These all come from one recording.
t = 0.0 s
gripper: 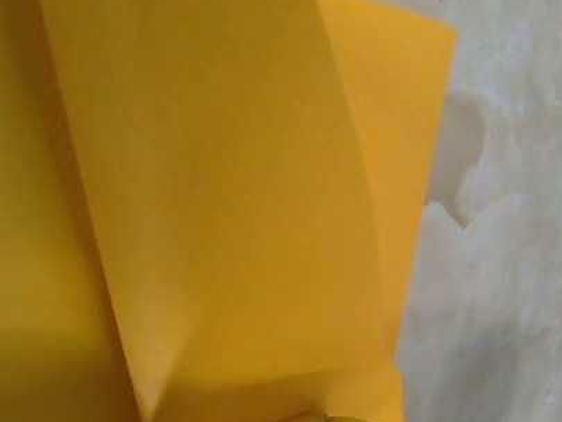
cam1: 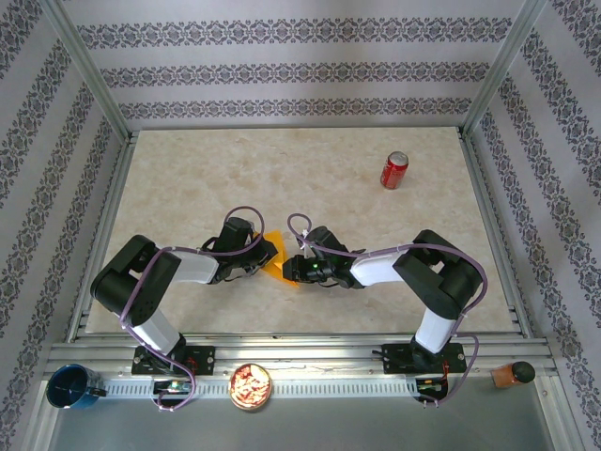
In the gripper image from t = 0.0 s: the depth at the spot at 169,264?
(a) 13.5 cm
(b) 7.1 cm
(b) 7.1 cm
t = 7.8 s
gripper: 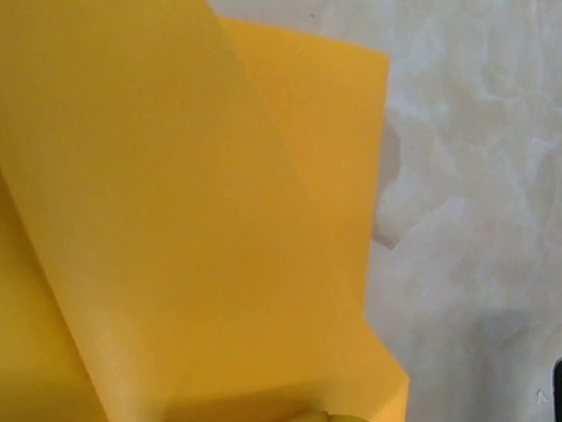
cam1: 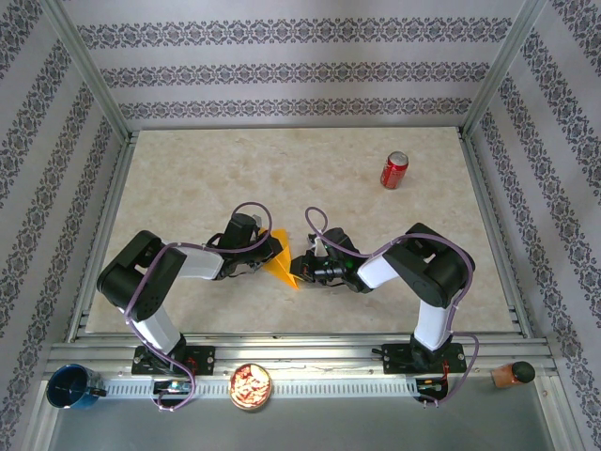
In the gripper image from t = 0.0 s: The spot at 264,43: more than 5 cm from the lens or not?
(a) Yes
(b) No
(a) Yes
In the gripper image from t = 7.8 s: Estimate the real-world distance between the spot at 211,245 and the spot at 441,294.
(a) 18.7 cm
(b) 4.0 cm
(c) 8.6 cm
(c) 8.6 cm
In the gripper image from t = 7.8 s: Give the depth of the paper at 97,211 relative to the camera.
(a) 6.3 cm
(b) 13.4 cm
(a) 6.3 cm
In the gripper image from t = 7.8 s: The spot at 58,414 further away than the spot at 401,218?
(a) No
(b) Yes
(a) No
